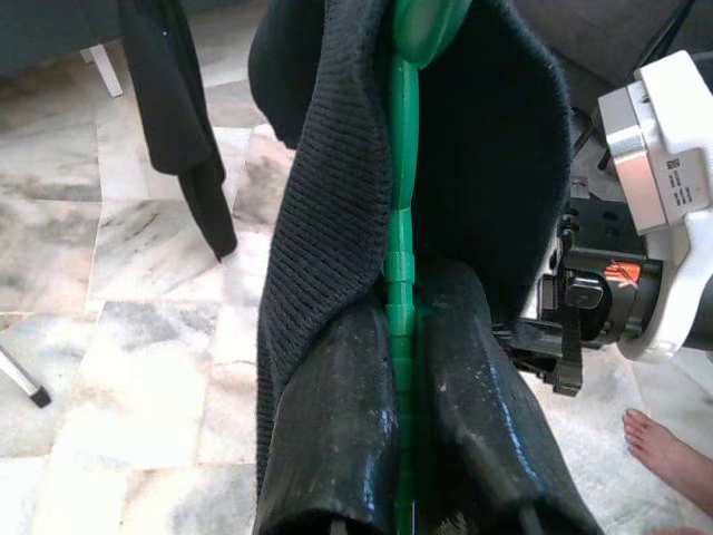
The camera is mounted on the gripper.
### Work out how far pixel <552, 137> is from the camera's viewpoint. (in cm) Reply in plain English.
Roughly 8.2 cm from the viewpoint.

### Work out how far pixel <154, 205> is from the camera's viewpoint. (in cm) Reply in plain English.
Roughly 115.9 cm from the viewpoint.

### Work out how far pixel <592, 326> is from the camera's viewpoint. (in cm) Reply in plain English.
Roughly 17.0 cm from the viewpoint.

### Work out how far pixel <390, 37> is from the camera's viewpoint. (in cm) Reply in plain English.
Roughly 7.0 cm from the viewpoint.

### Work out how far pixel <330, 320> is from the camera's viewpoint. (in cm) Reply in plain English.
Roughly 7.1 cm from the viewpoint.

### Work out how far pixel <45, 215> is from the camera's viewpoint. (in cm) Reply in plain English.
Roughly 113.2 cm from the viewpoint.

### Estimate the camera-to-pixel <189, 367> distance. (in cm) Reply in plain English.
91.7 cm from the camera.

